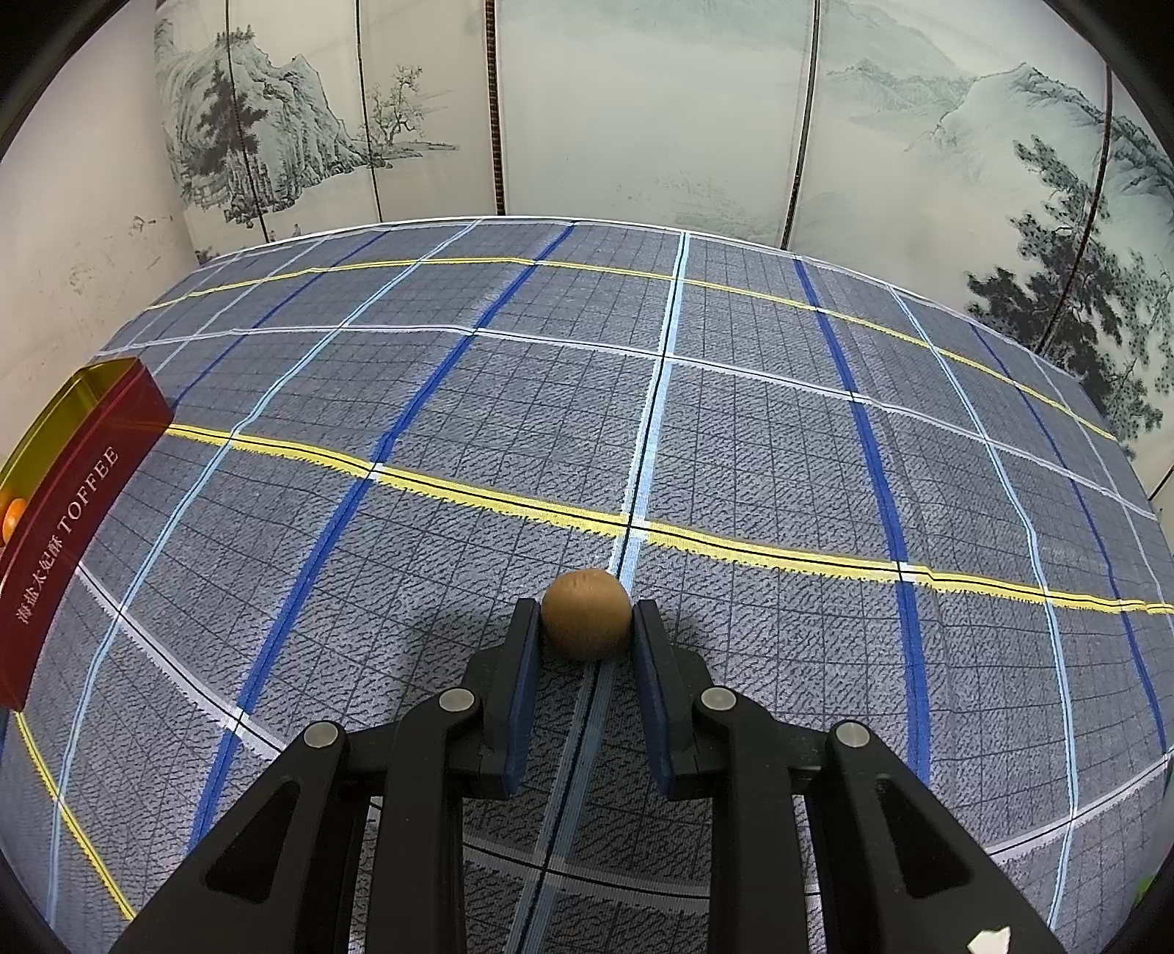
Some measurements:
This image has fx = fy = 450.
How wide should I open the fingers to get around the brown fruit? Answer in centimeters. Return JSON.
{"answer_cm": 2}

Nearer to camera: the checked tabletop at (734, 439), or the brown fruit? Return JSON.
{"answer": "brown fruit"}

